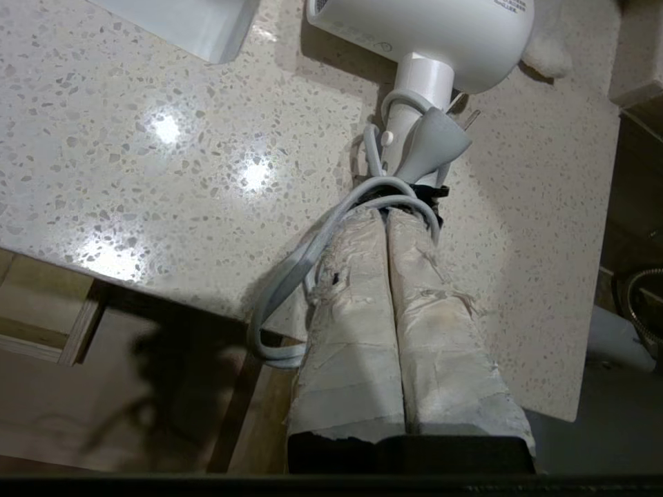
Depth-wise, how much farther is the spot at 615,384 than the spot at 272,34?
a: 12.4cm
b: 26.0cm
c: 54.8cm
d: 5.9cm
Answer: c
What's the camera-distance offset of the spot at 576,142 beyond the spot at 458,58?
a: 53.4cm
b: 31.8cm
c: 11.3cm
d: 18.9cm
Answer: c
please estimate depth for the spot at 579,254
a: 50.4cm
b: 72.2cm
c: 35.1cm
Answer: c
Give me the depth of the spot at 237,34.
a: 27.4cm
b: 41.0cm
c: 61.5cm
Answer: a
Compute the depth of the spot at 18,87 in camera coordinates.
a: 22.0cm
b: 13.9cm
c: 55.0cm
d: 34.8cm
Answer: a
